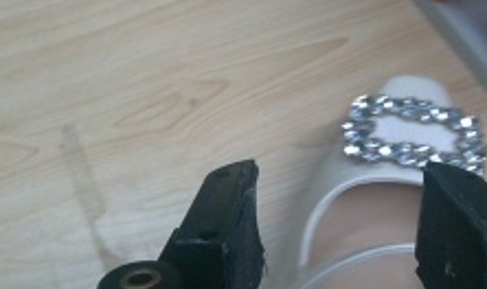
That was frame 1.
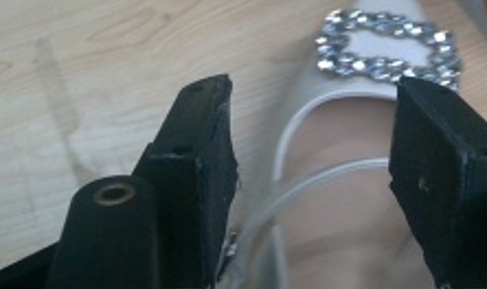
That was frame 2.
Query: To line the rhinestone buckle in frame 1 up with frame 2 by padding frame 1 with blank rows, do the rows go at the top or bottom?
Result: bottom
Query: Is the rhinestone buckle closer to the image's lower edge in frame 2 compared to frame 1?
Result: no
